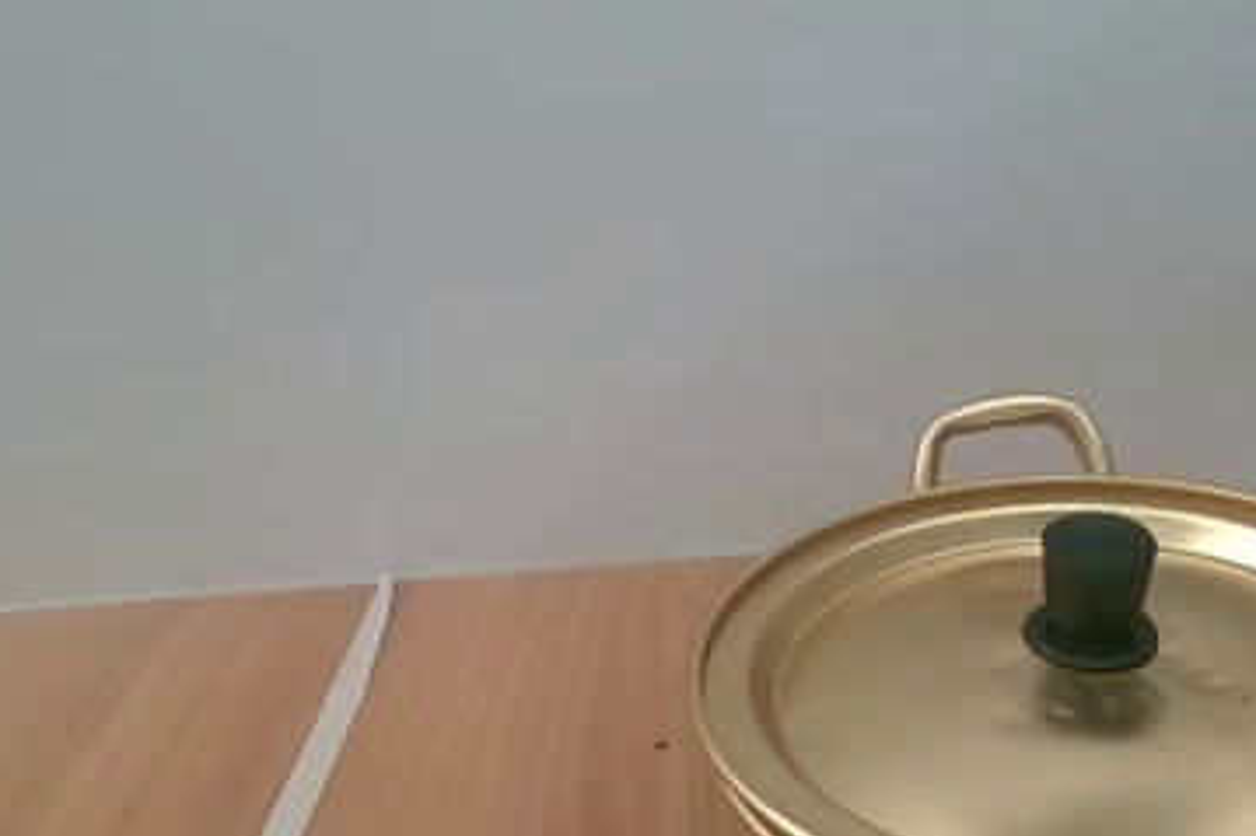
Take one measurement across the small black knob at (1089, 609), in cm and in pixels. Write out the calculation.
Real size ≈ 3.1 cm
Edges: (1089, 515), (1089, 669)
Apparent size = 669 - 515 = 154 px
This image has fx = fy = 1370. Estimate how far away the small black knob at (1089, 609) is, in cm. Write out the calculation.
Depth = focal length * real size / apparent size = 1370 * 3.1 / 154 = 27.6 cm
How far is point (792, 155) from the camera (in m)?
0.431
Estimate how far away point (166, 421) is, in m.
0.474
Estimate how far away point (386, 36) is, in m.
0.410
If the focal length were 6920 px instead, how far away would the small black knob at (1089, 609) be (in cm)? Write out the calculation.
Depth = focal length * real size / apparent size = 6920 * 3.1 / 154 = 139.3 cm
